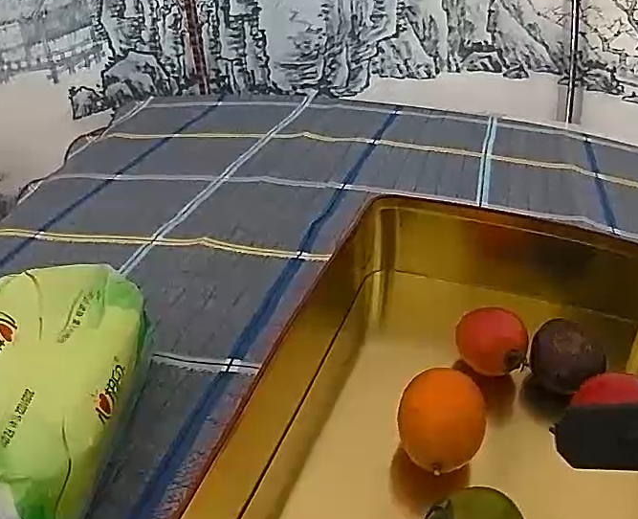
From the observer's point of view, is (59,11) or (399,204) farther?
(59,11)

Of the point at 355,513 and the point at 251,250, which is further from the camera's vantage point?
the point at 251,250

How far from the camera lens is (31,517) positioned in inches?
6.43

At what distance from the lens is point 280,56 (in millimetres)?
754

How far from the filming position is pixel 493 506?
0.169m

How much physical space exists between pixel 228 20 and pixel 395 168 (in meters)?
0.382

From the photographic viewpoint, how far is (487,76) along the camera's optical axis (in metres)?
0.744

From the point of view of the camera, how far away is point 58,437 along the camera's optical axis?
187mm

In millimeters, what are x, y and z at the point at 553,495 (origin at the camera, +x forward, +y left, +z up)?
(210, -97, -88)

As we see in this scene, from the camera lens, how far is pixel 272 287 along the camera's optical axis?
337 mm

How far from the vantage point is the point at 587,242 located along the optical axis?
0.293 meters

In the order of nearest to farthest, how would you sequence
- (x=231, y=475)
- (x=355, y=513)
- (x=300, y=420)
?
(x=231, y=475) → (x=355, y=513) → (x=300, y=420)

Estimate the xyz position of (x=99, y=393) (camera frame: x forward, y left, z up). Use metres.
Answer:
(0.211, 0.084, -0.050)

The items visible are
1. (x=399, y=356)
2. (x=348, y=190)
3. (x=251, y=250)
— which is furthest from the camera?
(x=348, y=190)

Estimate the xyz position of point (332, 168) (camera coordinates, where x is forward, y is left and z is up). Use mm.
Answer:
(493, -12, 77)

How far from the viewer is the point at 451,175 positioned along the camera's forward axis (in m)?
0.476

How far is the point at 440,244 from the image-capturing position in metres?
0.325

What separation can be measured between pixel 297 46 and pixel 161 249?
0.464 m

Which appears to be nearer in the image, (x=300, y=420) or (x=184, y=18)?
(x=300, y=420)

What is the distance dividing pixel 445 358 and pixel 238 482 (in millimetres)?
130

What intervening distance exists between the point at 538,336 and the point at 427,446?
9.0 centimetres

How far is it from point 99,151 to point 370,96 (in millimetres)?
371

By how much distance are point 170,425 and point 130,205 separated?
249mm
